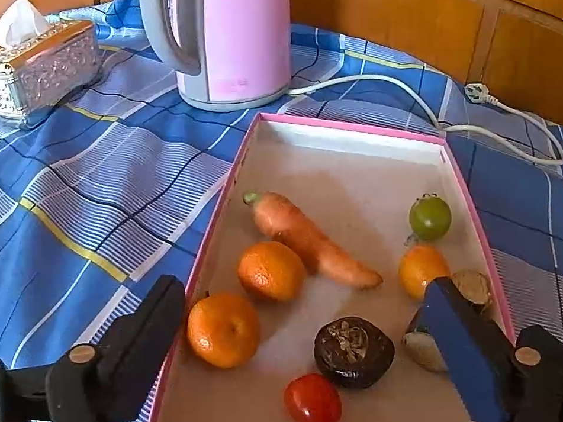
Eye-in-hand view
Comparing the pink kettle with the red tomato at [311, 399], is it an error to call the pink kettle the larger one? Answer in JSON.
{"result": "no"}

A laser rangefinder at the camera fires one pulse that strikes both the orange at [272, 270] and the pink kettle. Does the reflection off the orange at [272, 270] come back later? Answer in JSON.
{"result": "no"}

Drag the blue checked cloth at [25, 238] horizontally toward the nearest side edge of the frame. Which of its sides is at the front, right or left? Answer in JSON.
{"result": "left"}

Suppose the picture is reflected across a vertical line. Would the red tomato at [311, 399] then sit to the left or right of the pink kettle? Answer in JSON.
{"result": "left"}

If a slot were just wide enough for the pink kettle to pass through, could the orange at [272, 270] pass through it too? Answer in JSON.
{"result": "yes"}

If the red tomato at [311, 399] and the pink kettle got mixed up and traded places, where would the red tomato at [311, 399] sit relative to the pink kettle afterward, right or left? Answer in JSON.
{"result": "left"}

